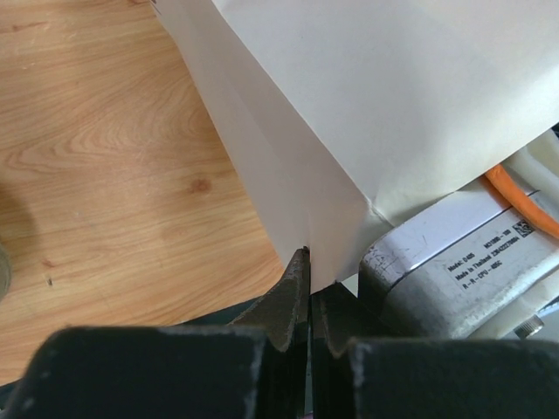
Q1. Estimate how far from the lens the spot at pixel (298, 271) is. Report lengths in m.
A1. 0.12 m.

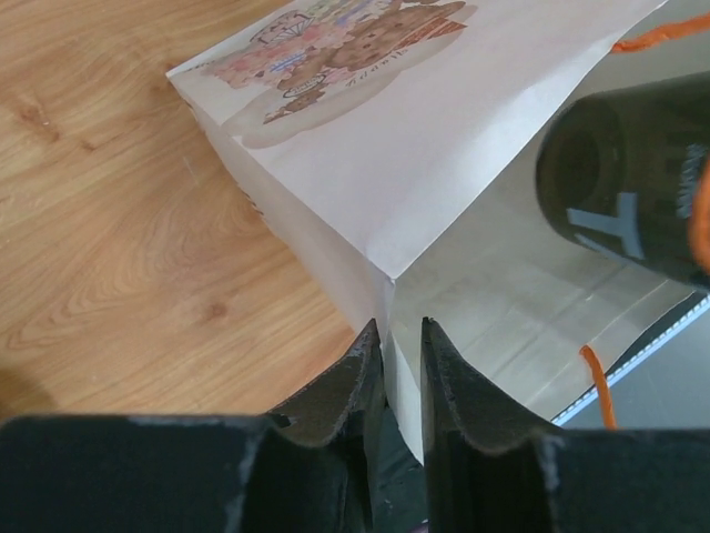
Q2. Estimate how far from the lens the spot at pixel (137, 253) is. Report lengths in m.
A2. 0.36 m.

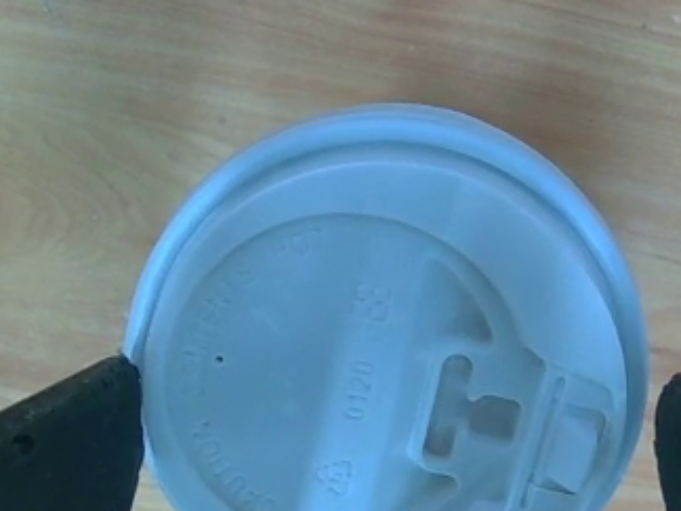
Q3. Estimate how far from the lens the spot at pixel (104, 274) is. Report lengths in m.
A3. 0.25 m.

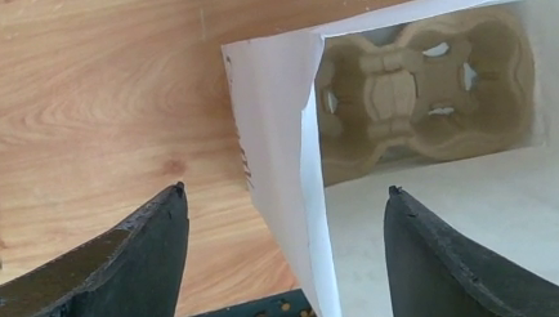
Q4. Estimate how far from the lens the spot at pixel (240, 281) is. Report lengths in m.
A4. 0.43 m.

